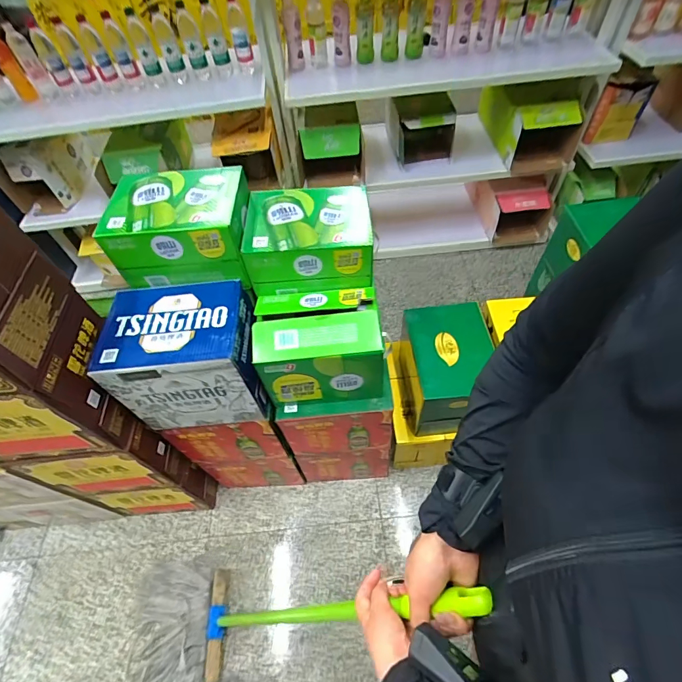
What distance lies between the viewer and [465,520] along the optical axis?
37.5cm

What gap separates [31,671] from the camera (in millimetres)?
1172

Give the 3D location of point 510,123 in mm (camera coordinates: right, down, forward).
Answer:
(747, -958, 1717)

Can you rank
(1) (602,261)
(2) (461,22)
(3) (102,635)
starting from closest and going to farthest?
1. (1) (602,261)
2. (3) (102,635)
3. (2) (461,22)

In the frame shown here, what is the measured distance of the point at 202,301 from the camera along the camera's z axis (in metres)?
0.842

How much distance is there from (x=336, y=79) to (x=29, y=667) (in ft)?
7.467

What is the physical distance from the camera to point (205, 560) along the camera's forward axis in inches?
51.29

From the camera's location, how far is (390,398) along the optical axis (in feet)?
3.185

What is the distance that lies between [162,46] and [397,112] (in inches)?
36.95

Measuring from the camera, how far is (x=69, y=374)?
75.5cm

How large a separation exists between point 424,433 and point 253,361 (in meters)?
0.635

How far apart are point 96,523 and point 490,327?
1.508 metres

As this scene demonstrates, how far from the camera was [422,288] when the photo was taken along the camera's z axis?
201.8 cm

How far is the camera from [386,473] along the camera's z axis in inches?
55.81

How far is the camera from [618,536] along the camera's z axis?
0.596 ft

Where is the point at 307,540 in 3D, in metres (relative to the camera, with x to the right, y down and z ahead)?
(-0.112, 0.673, 1.317)

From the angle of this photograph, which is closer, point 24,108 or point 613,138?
point 24,108

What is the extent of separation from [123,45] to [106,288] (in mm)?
1152

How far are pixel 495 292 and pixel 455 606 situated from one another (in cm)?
178.5

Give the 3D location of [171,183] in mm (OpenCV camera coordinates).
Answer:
(-374, -348, 862)

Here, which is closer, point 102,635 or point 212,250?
point 212,250

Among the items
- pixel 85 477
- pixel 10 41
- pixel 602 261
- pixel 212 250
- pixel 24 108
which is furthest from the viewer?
pixel 24 108

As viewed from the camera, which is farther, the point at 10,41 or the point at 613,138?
the point at 613,138
